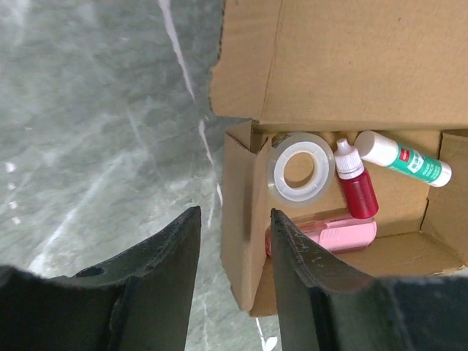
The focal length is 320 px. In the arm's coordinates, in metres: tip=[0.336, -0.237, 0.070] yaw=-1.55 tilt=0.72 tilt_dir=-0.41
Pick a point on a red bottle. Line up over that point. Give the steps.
Red bottle: pixel (355, 183)
Going straight down, the gripper lands at: (209, 185)
Error right in the image ~ 0.095 m
Error up in the image ~ 0.000 m
Image right, in the arm's axes = (cos(yaw), sin(yaw)) = (cos(-1.55), sin(-1.55)) = (0.021, -1.000)
Image up, in the arm's axes = (-sin(yaw), cos(yaw)) = (1.000, 0.021)
Move = error right * image right + error up * image up = 0.095 * (0.021, -1.000) + 0.000 * (1.000, 0.021) = (0.002, -0.095) m
Goal = tip + move = (0.336, -0.237) + (0.002, -0.095) = (0.338, -0.332) m
Length of the move = sqrt(0.002**2 + (-0.095)**2) = 0.095 m
Lined up to begin with (within 0.02 m)? 0.095 >= 0.02, so no
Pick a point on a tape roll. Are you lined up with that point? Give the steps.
Tape roll: pixel (300, 142)
Going straight down, the gripper lands at: (209, 185)
Error right in the image ~ 0.056 m
Error up in the image ~ 0.027 m
Image right, in the arm's axes = (cos(yaw), sin(yaw)) = (cos(-1.55), sin(-1.55)) = (0.021, -1.000)
Image up, in the arm's axes = (-sin(yaw), cos(yaw)) = (1.000, 0.021)
Move = error right * image right + error up * image up = 0.056 * (0.021, -1.000) + 0.027 * (1.000, 0.021) = (0.028, -0.055) m
Goal = tip + move = (0.336, -0.237) + (0.028, -0.055) = (0.364, -0.292) m
Length of the move = sqrt(0.028**2 + (-0.055)**2) = 0.062 m
Lined up (within 0.02 m)? 0.062 >= 0.02, so no
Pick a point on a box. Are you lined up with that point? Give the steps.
Box: pixel (433, 72)
Going straight down, the gripper lands at: (209, 185)
Error right in the image ~ 0.099 m
Error up in the image ~ 0.068 m
Image right, in the arm's axes = (cos(yaw), sin(yaw)) = (cos(-1.55), sin(-1.55)) = (0.021, -1.000)
Image up, in the arm's axes = (-sin(yaw), cos(yaw)) = (1.000, 0.021)
Move = error right * image right + error up * image up = 0.099 * (0.021, -1.000) + 0.068 * (1.000, 0.021) = (0.070, -0.098) m
Goal = tip + move = (0.336, -0.237) + (0.070, -0.098) = (0.406, -0.335) m
Length of the move = sqrt(0.070**2 + (-0.098)**2) = 0.120 m
Lined up (within 0.02 m)? 0.120 >= 0.02, so no
